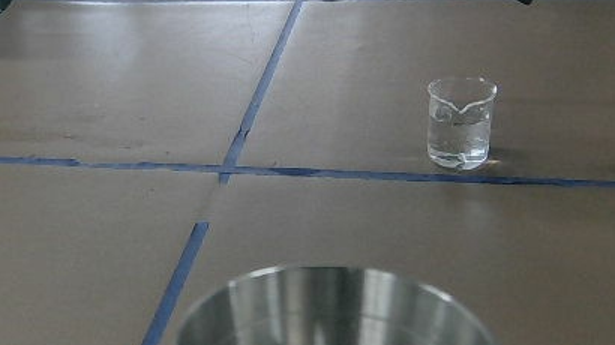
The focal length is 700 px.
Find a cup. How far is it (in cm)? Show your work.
Position in the image: (461, 101)
Opposite edges: (429, 123), (489, 123)
Span in the image = 489 - 429 = 60 px
Actual span: about 4.4 cm
Depth = focal length * actual span / span in the image = 700 * 4.4 / 60 = 51.3 cm
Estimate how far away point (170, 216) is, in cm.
51.7
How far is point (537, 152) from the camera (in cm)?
54.9
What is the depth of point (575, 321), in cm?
39.9
